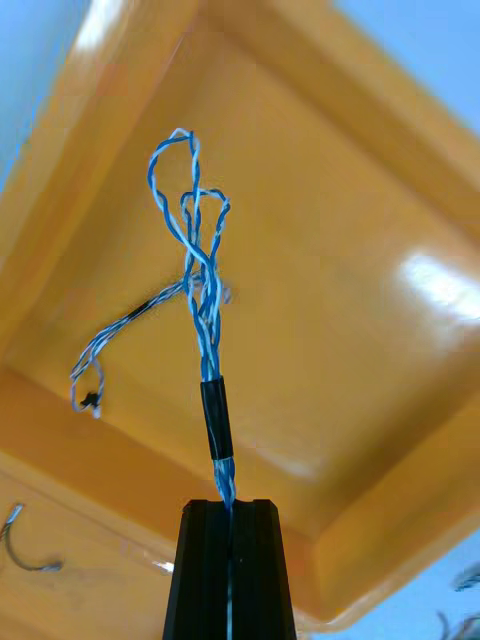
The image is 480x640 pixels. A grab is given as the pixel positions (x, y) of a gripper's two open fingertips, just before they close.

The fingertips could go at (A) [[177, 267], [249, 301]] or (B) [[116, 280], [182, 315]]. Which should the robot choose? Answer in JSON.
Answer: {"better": "A", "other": "finger_hits_object"}

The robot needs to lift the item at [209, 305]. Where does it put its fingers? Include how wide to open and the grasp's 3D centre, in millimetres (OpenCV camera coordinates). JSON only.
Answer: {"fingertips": [[175, 328], [211, 223]], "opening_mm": 72, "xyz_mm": [-24, -26, 249]}

